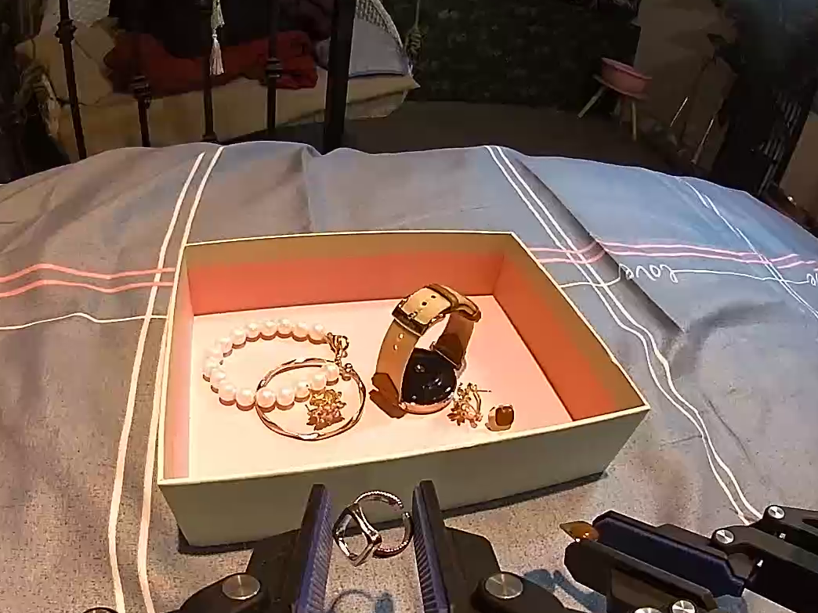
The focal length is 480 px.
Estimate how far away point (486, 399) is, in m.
0.25
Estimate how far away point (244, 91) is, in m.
1.09
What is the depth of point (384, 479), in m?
0.17
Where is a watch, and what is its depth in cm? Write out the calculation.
Pixel: (413, 380)
Opposite edges: (403, 413), (445, 286)
Size in the image = √((445 - 403)² + (413 - 286)²) = 134 px
Physical size ≈ 6.4 cm
Distance from the camera = focal length · physical size / size in the image = 480 · 6.4 / 134 = 22.9 cm
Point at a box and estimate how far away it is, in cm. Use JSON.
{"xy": [234, 480], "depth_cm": 14.6}
